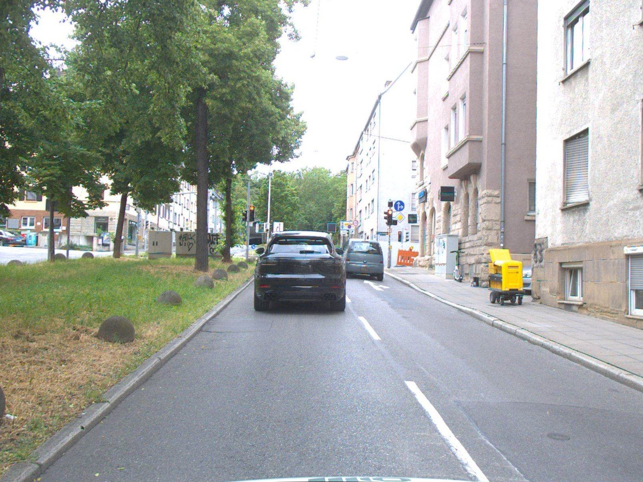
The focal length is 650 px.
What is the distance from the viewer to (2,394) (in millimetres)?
4806

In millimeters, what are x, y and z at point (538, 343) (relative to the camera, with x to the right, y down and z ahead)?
(3772, 1693, 11243)

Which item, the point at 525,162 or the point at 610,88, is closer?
the point at 610,88

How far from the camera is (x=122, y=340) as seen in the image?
8.68m

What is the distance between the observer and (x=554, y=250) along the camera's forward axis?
55.9 feet

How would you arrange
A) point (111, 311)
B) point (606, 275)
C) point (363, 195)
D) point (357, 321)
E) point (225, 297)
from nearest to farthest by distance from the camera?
point (111, 311), point (357, 321), point (606, 275), point (225, 297), point (363, 195)

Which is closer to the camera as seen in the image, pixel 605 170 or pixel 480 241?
pixel 605 170

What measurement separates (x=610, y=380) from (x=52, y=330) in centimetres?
735

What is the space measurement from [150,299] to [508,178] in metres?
15.0

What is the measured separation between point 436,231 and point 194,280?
17283 mm

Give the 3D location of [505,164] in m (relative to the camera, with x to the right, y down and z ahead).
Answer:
(6.68, -2.66, 23.52)

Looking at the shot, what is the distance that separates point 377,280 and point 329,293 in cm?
1298

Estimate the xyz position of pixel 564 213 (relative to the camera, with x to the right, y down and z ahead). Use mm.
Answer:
(6235, -686, 16576)

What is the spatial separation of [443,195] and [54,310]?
2070cm

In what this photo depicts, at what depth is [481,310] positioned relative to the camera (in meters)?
15.3

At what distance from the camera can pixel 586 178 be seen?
15.5 meters

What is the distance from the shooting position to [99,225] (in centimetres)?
7353

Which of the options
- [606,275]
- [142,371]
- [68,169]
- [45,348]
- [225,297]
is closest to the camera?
[142,371]

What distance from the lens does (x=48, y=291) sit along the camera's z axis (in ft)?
39.7

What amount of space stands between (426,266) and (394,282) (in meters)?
9.13

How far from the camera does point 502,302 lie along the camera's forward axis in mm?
17775

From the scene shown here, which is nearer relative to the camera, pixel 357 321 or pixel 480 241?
pixel 357 321

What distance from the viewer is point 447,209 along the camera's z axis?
1218 inches
